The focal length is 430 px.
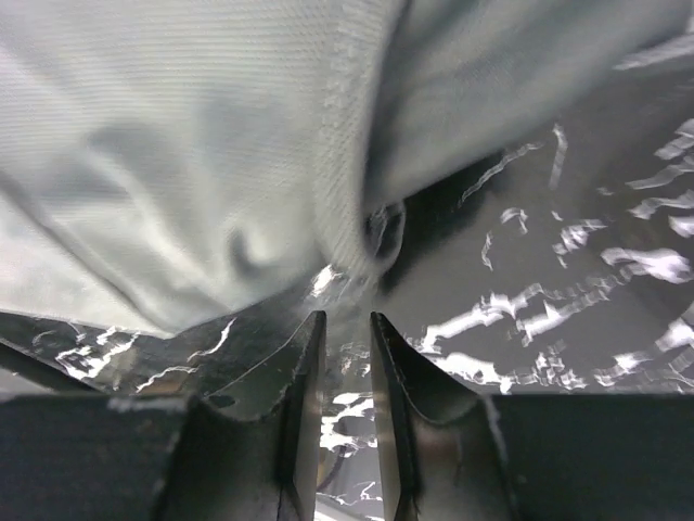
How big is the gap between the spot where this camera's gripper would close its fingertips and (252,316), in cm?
4.9

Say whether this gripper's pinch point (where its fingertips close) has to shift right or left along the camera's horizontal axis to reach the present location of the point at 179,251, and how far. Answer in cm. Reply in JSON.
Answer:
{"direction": "left", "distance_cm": 5.4}

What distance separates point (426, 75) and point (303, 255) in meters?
0.056

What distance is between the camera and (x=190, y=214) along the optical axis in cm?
13.1

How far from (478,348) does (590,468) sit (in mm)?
137

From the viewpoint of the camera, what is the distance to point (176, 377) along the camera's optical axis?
0.771 feet

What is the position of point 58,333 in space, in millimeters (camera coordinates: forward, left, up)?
(228, 159, -37)

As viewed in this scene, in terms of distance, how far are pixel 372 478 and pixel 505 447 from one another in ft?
0.901

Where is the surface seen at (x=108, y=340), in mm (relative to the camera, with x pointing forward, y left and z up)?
(221, 127, -39)

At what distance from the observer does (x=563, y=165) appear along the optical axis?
104 millimetres

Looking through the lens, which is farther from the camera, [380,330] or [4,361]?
[4,361]

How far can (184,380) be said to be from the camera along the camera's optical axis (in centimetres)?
23.6

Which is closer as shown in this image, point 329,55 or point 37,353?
point 329,55

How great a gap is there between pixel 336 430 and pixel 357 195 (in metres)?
0.186

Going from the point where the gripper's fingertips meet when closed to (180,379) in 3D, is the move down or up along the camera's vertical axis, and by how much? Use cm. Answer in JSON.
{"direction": "down", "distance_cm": 4.4}

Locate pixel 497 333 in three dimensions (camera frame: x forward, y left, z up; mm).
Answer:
(154, -53, -25)

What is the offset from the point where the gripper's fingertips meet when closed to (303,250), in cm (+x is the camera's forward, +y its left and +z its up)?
(-3.1, 1.2, 2.4)

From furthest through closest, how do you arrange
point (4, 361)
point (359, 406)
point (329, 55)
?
1. point (4, 361)
2. point (359, 406)
3. point (329, 55)

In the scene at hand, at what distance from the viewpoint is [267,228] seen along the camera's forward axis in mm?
117

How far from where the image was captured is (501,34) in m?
0.086

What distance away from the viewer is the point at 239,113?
0.112m

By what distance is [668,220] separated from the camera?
109 mm

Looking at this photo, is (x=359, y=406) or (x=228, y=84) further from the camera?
(x=359, y=406)

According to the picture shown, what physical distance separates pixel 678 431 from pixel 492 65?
3.17 inches

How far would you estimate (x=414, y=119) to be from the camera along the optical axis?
9.7 cm

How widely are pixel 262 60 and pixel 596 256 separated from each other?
0.105m

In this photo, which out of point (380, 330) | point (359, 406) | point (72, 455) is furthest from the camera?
point (359, 406)
